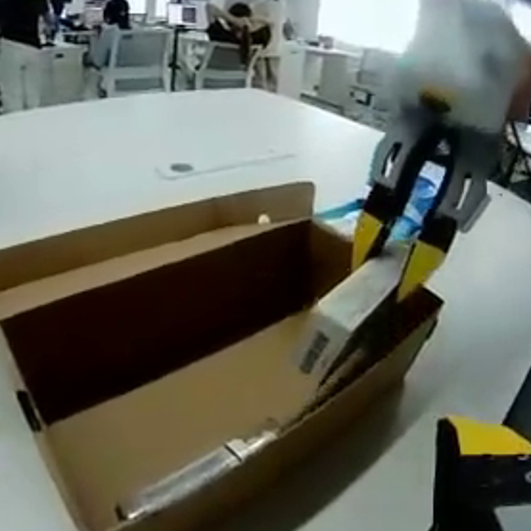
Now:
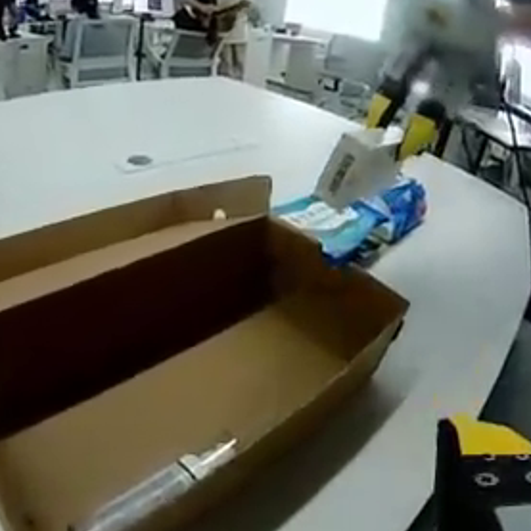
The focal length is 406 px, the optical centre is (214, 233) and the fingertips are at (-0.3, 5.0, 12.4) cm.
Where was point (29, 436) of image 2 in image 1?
[78, 420]
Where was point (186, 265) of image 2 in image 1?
[233, 264]
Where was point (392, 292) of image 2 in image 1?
[427, 291]
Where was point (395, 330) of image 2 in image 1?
[429, 328]
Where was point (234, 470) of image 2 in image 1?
[275, 455]
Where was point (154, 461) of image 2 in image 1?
[201, 445]
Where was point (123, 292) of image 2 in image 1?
[175, 286]
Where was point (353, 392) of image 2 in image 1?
[387, 388]
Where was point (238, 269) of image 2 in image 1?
[282, 270]
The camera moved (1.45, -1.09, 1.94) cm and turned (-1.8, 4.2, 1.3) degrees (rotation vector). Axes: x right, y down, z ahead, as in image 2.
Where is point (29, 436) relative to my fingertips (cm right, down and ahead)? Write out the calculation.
In image 1: (78, 420)
Lens distortion: too large to triangulate
Depth by eye ≈ 24.1 cm
Right of the camera ≈ -13.2 cm
Down from the camera ≈ 14.4 cm
From the fingertips = (right, down, depth) - fingertips = (-13.2, 14.4, 24.1) - (-0.3, 5.0, 12.4) = (-12.9, 9.4, 11.7) cm
Is that point where the fingertips would close? no
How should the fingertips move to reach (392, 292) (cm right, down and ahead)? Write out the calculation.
In image 1: (427, 291)
Lens distortion: too large to triangulate
Depth by eye ≈ 28.4 cm
Right of the camera ≈ 13.4 cm
Down from the camera ≈ 4.4 cm
From the fingertips = (right, down, depth) - fingertips = (13.4, 4.4, 28.4) - (-0.3, 5.0, 12.4) = (13.7, -0.6, 16.0) cm
Is that point where the fingertips would close? no
